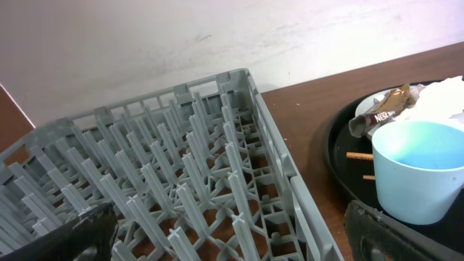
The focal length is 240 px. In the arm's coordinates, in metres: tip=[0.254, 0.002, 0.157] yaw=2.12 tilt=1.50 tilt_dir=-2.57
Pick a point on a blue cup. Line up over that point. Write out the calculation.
Blue cup: at (417, 147)
Where the gripper would land: below the image
Error right in the image ≈ 0.171 m
Error up in the image ≈ 0.134 m
Image right, in the arm's axes = (cos(yaw), sin(yaw)) = (cos(2.12), sin(2.12)) = (-0.522, 0.853)
Image up, in the arm's axes = (-sin(yaw), cos(yaw)) = (-0.853, -0.522)
Move = error right × image right + error up × image up = 0.171 × (-0.522, 0.853) + 0.134 × (-0.853, -0.522) = (-0.204, 0.076) m
New position = tip + move = (0.254, 0.002) + (-0.204, 0.076) = (0.050, 0.078) m
Length of the move = √((-0.204)² + 0.076²) = 0.218 m
Already lined up (within 0.02 m)? 0.218 ≥ 0.02, so no
